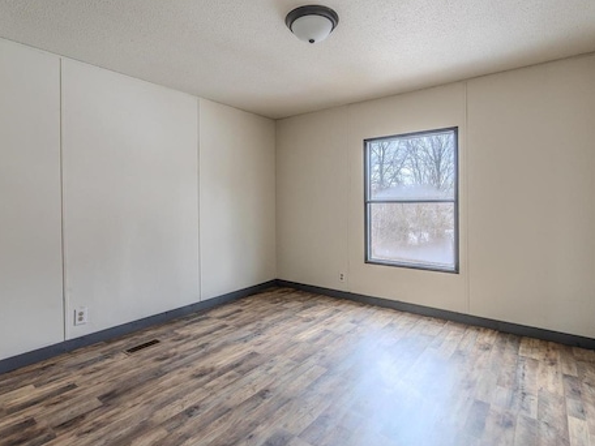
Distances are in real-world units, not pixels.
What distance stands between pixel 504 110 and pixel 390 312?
247 centimetres

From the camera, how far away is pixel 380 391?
235 centimetres

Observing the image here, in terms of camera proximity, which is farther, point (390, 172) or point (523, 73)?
point (390, 172)

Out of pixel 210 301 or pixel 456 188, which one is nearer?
pixel 456 188

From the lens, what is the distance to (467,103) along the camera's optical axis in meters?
3.43

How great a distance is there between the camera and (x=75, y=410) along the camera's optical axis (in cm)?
216

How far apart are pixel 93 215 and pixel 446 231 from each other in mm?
3602

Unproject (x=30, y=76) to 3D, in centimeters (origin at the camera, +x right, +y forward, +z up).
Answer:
(-216, 264, 120)

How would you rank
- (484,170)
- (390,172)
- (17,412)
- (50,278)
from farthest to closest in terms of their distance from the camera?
(390,172)
(484,170)
(50,278)
(17,412)

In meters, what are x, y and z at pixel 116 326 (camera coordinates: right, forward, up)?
(-1.75, 3.31, -0.99)

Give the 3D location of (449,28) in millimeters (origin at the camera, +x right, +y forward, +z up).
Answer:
(1119, 2376, 1442)

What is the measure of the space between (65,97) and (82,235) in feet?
4.02

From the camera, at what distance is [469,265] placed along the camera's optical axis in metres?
3.54

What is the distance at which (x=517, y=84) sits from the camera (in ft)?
10.3

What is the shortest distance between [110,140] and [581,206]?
14.3 ft

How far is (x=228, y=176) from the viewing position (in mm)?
4430

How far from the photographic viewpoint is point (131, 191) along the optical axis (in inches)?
133

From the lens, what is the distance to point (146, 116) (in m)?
3.46

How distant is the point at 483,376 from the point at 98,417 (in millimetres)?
2603

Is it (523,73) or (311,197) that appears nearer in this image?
(523,73)

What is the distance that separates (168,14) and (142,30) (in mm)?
343

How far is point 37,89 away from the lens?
268 cm

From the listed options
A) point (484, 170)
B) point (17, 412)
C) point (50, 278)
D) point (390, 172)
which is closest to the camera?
point (17, 412)
